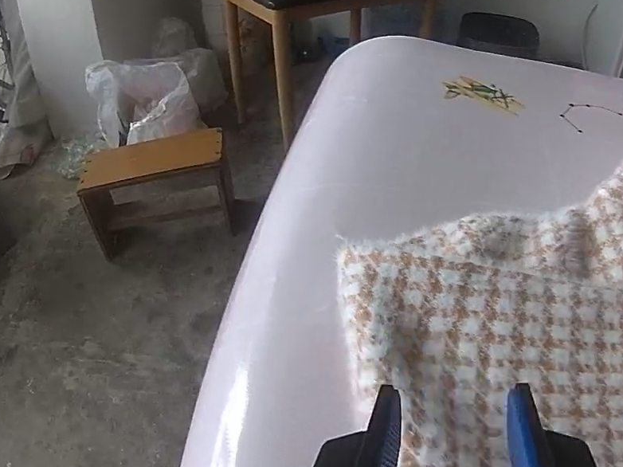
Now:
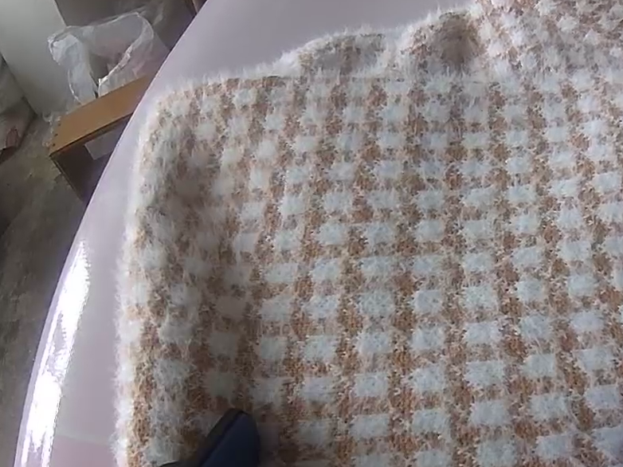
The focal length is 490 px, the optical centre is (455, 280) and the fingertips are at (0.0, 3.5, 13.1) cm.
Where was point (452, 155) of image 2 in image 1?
[598, 347]
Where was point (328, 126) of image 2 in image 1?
[517, 316]
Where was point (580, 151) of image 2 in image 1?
out of view
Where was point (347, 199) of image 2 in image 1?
[536, 376]
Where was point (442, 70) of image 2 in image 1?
[576, 268]
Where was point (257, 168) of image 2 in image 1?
[465, 340]
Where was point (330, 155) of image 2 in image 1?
[520, 340]
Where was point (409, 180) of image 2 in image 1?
[574, 365]
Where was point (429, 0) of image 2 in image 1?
[541, 178]
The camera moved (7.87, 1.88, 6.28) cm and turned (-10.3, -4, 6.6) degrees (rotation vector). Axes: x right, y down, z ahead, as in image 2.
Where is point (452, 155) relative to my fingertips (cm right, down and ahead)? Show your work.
Match in image 1: (598, 347)
Lens distortion: small
With the camera's turn undone = (598, 347) rotated by (10.3, 4, -6.6) degrees = (637, 240)
Parallax in x = 637 − 452 = 185 px
Pixels from centre = 637 − 455 = 182 px
Depth = (focal length × move right − pixels from centre × move ahead) / parallax = (490 × 7.87 − 182 × 6.28) / 185 = (3856.3 − 1142.96) / 185 = 2713.34 / 185 = 14.7 cm
Right of the camera = (x − centre x) × depth / focal length = (452 − 455) × 14.7 / 490 = -0.1 cm
Down from the camera = (y − centre y) × depth / focal length = (155 − 280) × 14.7 / 490 = -3.8 cm
Offset = (right, down, depth) − fingertips = (-0.1, -3.8, 14.7) − (0.0, 3.5, 13.1) = (-0.1, -7.3, 1.6) cm
Between the fingers? no
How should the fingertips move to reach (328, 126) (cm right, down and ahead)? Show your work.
Match in image 1: (517, 316)
Lens distortion: small
With the camera's turn undone = (517, 316) rotated by (10.3, 4, -6.6) degrees = (551, 218)
Parallax in x = 551 − 328 = 223 px
Pixels from centre = 551 − 455 = 96 px
Depth = (focal length × move right − pixels from centre × move ahead) / parallax = (490 × 7.87 − 96 × 6.28) / 223 = (3856.3 − 602.88) / 223 = 3253.42 / 223 = 14.6 cm
Right of the camera ≈ -4.0 cm
Down from the camera ≈ -4.9 cm
Offset = (right, down, depth) − fingertips = (-4.0, -4.9, 14.6) − (0.0, 3.5, 13.1) = (-4.0, -8.4, 1.5) cm
Between the fingers? no
